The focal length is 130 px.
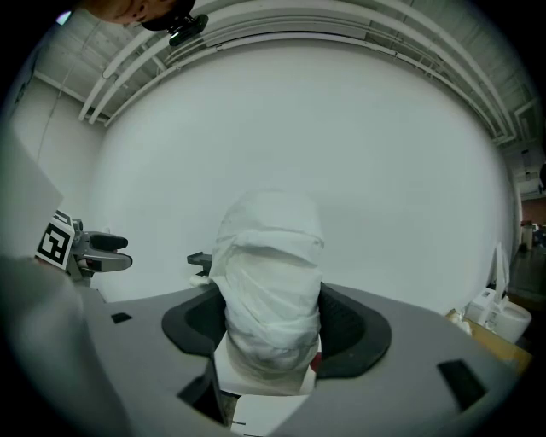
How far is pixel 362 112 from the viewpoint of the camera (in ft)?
1.305

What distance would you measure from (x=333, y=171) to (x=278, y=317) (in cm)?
44.3

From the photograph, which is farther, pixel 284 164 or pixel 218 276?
pixel 284 164

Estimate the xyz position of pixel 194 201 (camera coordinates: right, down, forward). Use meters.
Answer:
(-0.301, -0.060, 0.447)

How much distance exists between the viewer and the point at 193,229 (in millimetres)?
443

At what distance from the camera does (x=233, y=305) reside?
78 millimetres

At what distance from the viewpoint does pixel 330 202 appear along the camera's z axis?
400 mm

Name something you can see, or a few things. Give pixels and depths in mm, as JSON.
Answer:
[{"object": "new roll", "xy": [271, 282], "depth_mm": 80}]

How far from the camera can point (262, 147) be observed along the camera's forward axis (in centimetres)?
43.2

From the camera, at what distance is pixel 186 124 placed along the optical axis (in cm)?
48.1

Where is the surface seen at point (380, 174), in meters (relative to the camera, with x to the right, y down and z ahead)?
(0.397, -0.156, 0.383)

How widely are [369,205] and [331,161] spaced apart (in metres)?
0.202

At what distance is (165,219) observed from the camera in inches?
18.04

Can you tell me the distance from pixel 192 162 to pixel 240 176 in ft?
0.766

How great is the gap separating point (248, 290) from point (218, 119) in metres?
0.651

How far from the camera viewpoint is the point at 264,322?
2.83 inches

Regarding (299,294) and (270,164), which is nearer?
(299,294)

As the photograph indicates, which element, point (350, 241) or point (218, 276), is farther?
point (350, 241)
